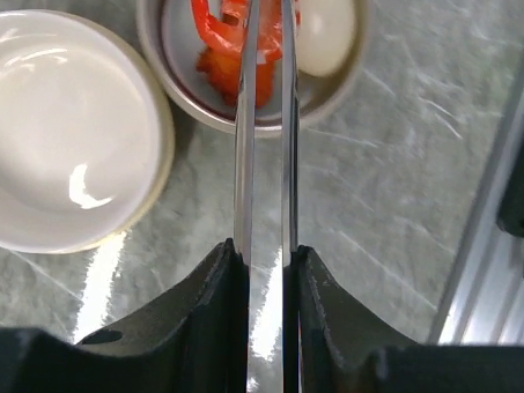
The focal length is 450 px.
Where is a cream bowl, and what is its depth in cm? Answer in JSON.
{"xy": [48, 131], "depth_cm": 24.3}
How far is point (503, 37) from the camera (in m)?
0.294
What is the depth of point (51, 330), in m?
0.272
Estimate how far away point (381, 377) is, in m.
0.038
